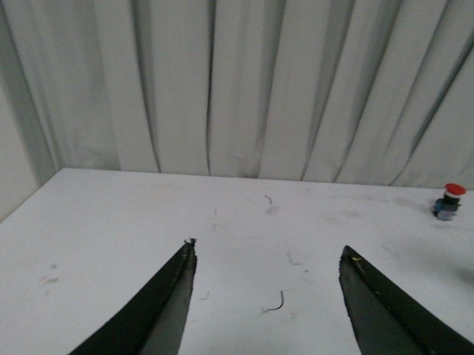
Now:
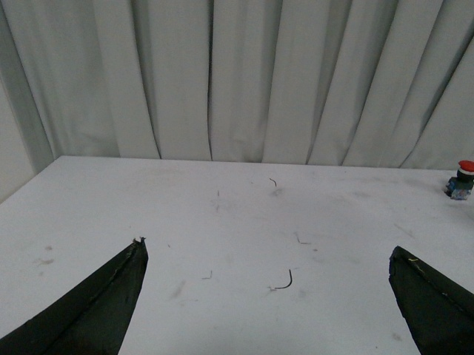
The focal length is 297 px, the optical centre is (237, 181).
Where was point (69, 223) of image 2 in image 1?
[72, 240]
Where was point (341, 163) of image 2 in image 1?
[334, 180]
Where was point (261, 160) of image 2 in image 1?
[258, 176]
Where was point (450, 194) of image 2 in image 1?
[437, 215]
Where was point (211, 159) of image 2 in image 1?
[209, 174]
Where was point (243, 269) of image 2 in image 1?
[238, 290]
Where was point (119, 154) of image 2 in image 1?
[119, 168]
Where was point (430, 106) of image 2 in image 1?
[420, 130]
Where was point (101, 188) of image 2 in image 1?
[102, 203]
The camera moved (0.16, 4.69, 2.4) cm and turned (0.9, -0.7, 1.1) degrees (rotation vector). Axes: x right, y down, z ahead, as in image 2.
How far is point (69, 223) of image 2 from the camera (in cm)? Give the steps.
Same point in image 1: (72, 240)
Lens distortion: small
Without the rotation = (72, 240) rotated by (-0.9, 0.7, -1.1) degrees = (77, 248)
Parallax in y = 248 - 223 = 25 px
Pixels from centre = 248 - 181 = 67 px
Depth = (focal length * move down - pixels from centre * move ahead) / parallax = (297 * 4.69 - 67 * 2.4) / 25 = (1392.93 - 160.8) / 25 = 1232.13 / 25 = 49.3 cm
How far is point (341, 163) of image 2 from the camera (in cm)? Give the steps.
Same point in image 1: (334, 180)
Lens distortion: small
Without the rotation = (334, 180) rotated by (-0.9, 0.7, -1.1) degrees = (338, 183)
Parallax in y = 183 - 163 = 20 px
Pixels from centre = 183 - 181 = 2 px
Depth = (focal length * move down - pixels from centre * move ahead) / parallax = (297 * 4.69 - 2 * 2.4) / 20 = (1392.93 - 4.8) / 20 = 1388.13 / 20 = 69.4 cm
